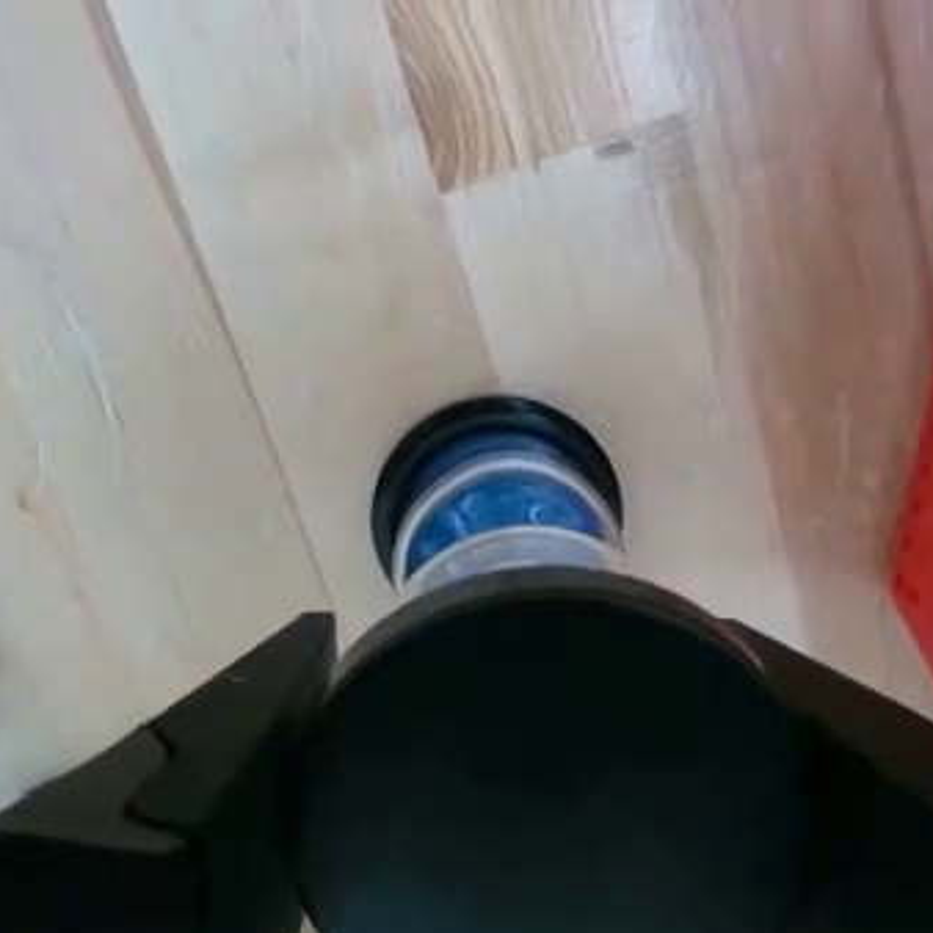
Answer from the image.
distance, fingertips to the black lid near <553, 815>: 37 mm
